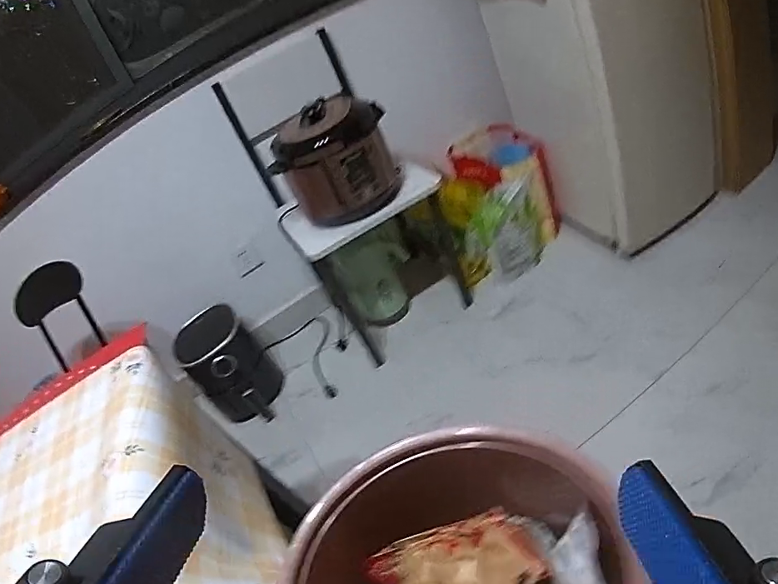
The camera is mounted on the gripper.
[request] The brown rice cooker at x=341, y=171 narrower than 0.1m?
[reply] nope
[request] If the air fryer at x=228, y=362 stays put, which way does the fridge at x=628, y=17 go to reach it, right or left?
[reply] left
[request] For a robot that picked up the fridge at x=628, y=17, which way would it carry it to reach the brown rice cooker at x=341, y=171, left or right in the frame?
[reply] left
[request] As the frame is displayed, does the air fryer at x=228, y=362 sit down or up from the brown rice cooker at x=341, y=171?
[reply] down
